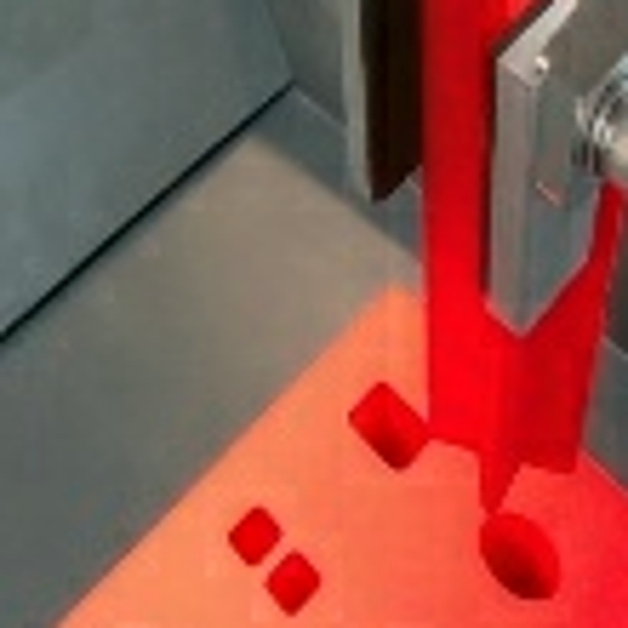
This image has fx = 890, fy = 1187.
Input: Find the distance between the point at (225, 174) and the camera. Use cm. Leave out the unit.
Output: 57.3
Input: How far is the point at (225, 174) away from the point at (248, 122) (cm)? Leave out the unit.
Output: 3.8
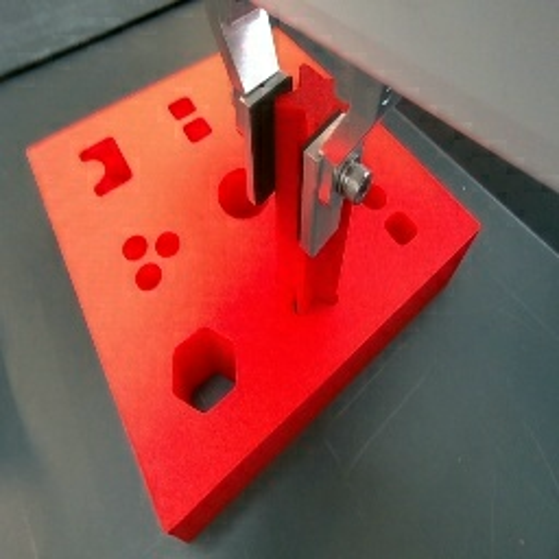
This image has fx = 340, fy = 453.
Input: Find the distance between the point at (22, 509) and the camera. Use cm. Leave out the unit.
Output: 19.3
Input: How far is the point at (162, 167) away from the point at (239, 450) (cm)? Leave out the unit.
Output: 15.7
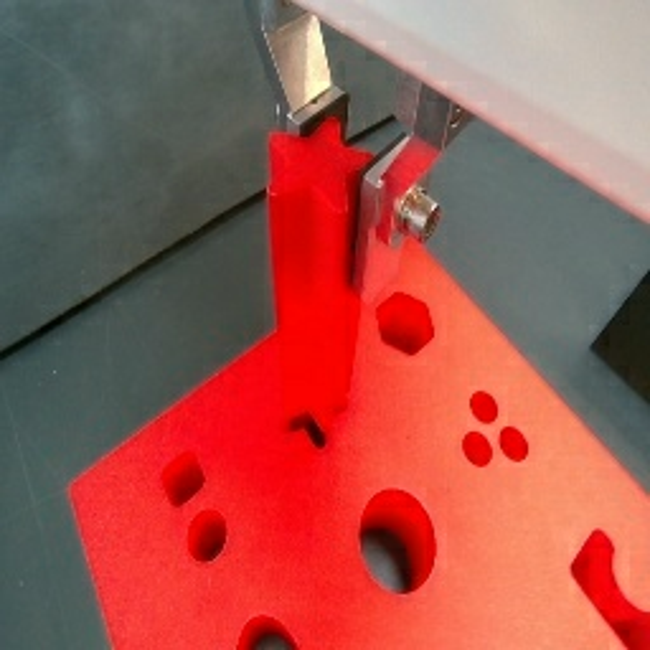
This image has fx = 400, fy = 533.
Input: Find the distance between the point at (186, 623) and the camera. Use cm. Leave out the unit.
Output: 16.6
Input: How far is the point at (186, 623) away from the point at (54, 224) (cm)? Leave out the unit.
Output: 22.9
